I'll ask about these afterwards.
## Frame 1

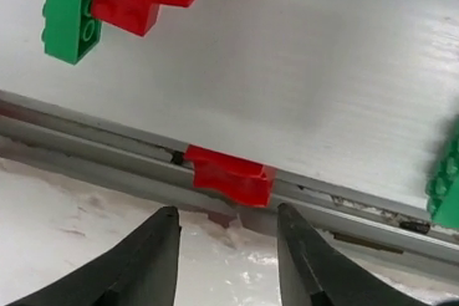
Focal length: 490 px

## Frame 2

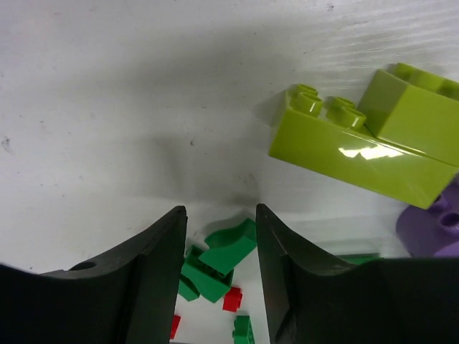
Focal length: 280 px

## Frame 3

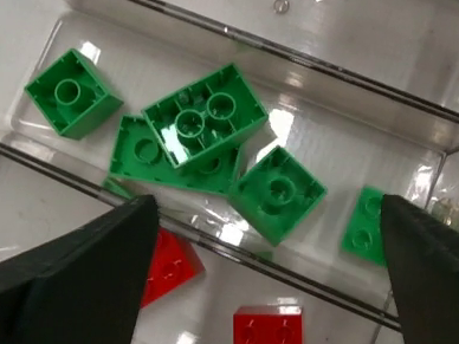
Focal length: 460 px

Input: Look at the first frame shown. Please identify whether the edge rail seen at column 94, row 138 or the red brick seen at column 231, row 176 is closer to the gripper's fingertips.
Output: the red brick
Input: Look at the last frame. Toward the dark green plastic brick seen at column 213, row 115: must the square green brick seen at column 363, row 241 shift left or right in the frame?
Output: left
